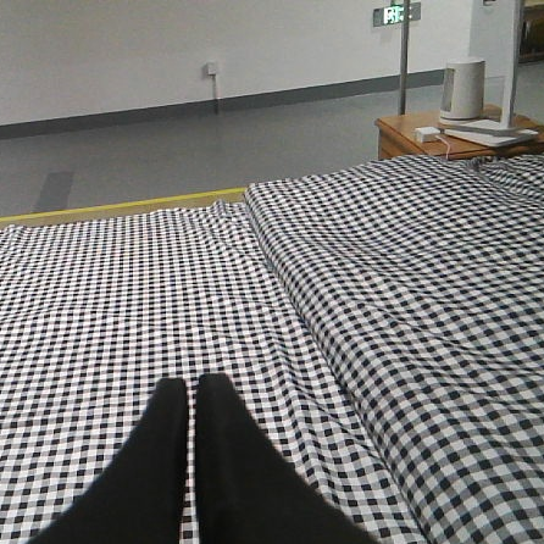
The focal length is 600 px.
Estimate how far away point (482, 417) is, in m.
0.619
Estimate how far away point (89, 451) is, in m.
0.749
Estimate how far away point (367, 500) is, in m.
0.641
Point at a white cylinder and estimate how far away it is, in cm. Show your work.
Location: (465, 73)
Edges: (461, 120), (464, 59)
Apparent size = √((464 - 461)² + (120 - 59)²) = 61 px
Actual size ≈ 17.6 cm
Distance from the camera = focal length · actual size / apparent size = 600 · 17.6 / 61 = 173.1 cm
